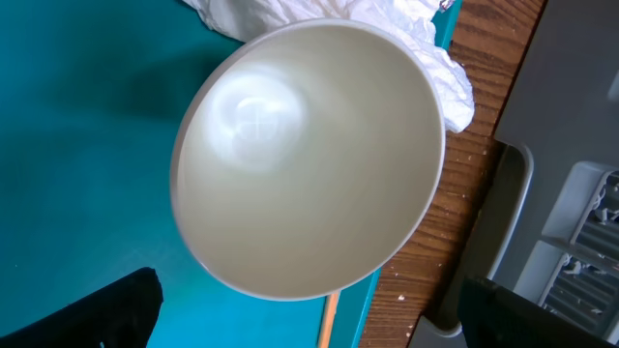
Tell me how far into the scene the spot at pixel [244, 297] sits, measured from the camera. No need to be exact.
Looks like 19 centimeters.
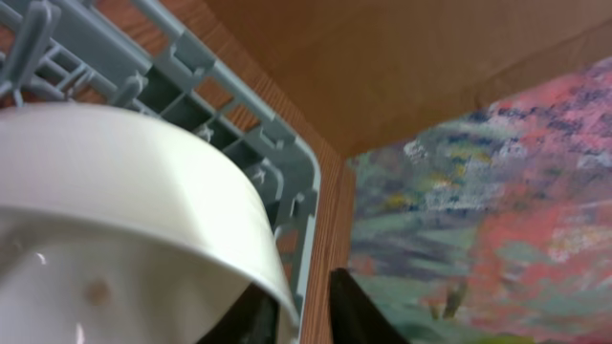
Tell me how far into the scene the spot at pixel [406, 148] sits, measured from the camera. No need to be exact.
Looks like 53 centimeters.
